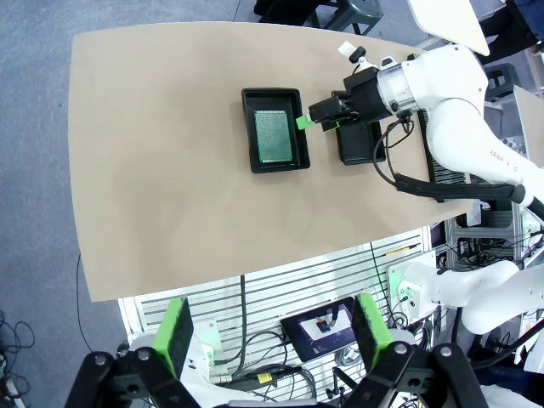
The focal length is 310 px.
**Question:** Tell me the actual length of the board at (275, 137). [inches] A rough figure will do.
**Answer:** 5

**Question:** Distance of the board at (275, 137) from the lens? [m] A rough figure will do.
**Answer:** 0.68

